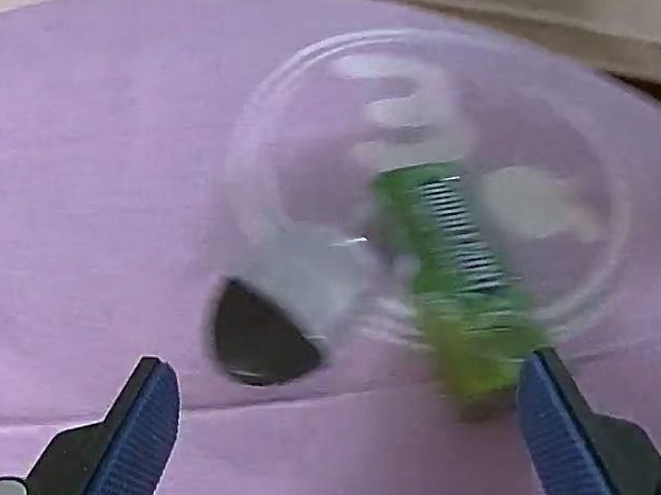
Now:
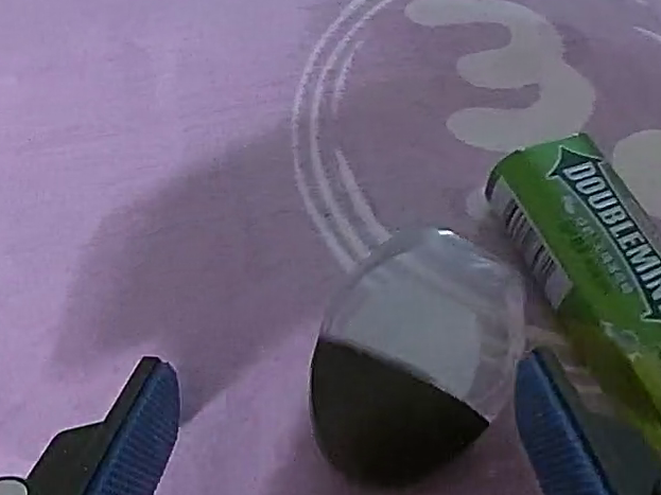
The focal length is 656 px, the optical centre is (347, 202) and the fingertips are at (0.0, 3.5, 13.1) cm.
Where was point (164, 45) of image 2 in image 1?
[148, 83]
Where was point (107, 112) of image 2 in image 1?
[100, 130]
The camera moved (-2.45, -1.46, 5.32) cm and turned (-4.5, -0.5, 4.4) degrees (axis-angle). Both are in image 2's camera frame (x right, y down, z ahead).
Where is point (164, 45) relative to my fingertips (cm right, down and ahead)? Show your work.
Same point in image 1: (148, 83)
Lens distortion: too large to triangulate
Depth by eye ≈ 18.7 cm
Right of the camera ≈ -5.4 cm
Down from the camera ≈ -4.7 cm
From the fingertips = (right, down, depth) - fingertips = (-5.4, -4.7, 18.7) - (0.0, 3.5, 13.1) = (-5.4, -8.2, 5.6) cm
Between the fingers? no
